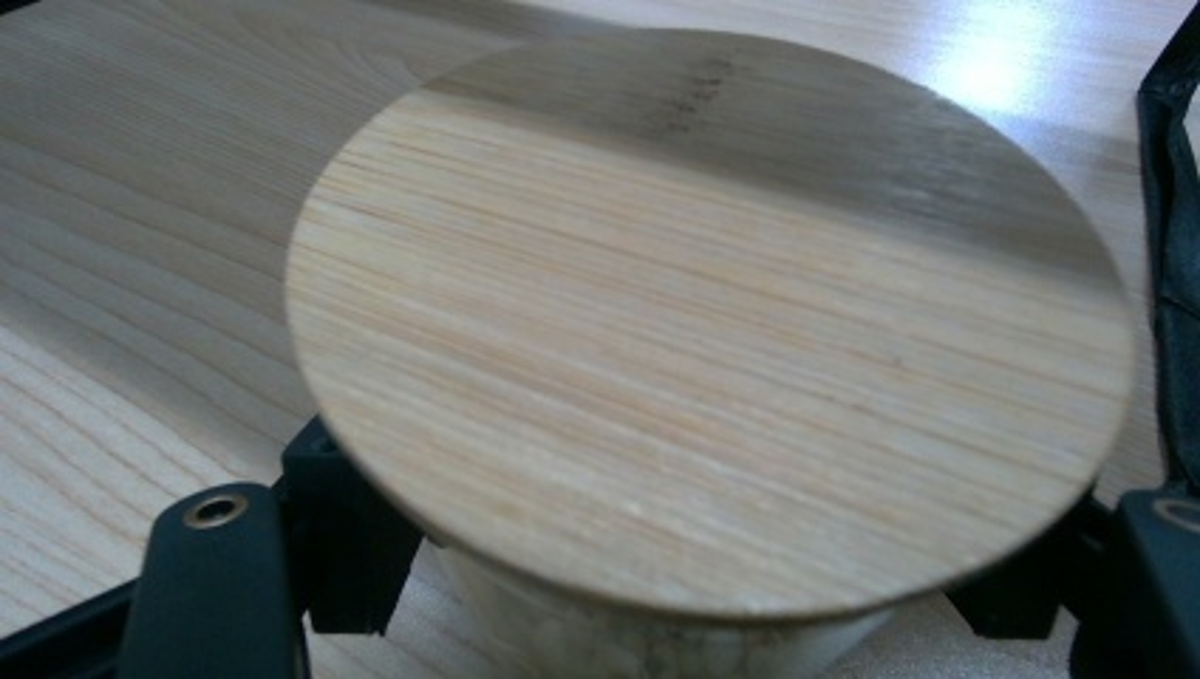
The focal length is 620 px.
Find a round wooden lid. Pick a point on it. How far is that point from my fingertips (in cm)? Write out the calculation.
Where the fingertips would meet: pixel (646, 385), depth ≈ 11.2 cm
Round wooden lid: pixel (711, 315), depth ≈ 4.3 cm
Forward = object depth - fingertip depth = 4.3 - 11.2 = -6.9 cm
Right of the fingertips ≈ -0.1 cm
Down from the fingertips ≈ -1.0 cm
Total distance = sqrt(forward^2 + right^2 + down^2) = sqrt((-6.9)^2 + (-0.1)^2 + (-1.0)^2) = 7.0 cm
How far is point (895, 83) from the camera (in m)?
0.063
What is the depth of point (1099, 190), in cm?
19.0
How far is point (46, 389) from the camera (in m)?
0.142
